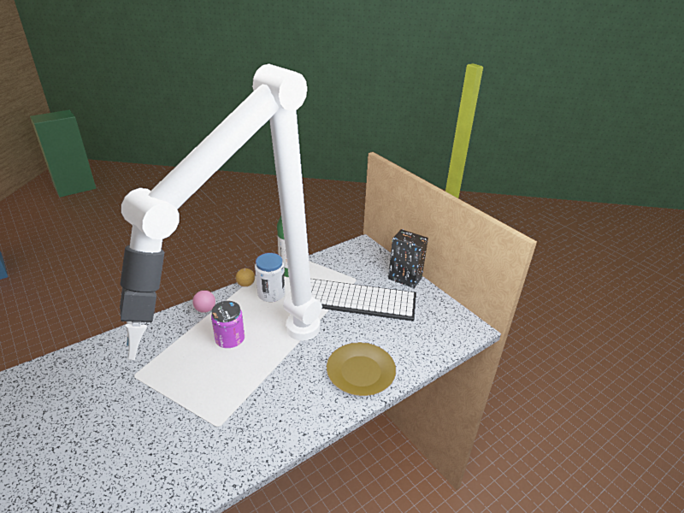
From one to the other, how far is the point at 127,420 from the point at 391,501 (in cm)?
115.4

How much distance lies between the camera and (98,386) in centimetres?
124.8

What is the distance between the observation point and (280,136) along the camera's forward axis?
103.1cm

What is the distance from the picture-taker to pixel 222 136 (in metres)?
0.942

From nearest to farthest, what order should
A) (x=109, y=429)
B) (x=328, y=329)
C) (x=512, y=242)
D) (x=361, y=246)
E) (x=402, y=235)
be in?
1. (x=109, y=429)
2. (x=512, y=242)
3. (x=328, y=329)
4. (x=402, y=235)
5. (x=361, y=246)

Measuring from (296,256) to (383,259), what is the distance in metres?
0.576

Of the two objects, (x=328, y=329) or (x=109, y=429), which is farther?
(x=328, y=329)

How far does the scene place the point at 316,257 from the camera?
5.710 ft

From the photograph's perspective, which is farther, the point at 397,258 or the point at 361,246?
the point at 361,246

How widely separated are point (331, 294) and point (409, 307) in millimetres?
250

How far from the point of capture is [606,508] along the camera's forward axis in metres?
1.895

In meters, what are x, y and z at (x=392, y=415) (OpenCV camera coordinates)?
(0.224, 0.709, 2.174)

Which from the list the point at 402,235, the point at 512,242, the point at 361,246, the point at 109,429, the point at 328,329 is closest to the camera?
the point at 109,429

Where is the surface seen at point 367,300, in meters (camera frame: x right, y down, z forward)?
(0.079, 0.138, 1.526)

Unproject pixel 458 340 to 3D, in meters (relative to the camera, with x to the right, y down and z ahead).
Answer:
(0.341, 0.246, 1.421)

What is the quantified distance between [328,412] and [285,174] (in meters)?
0.588

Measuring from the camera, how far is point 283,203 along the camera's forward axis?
114.2cm

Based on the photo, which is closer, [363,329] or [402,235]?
[363,329]

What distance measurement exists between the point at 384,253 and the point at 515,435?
1.078m

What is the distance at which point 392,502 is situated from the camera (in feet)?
6.198

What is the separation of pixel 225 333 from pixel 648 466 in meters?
1.887

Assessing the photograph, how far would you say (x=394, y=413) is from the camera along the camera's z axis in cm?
214.9

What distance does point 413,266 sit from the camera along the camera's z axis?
1.567 m
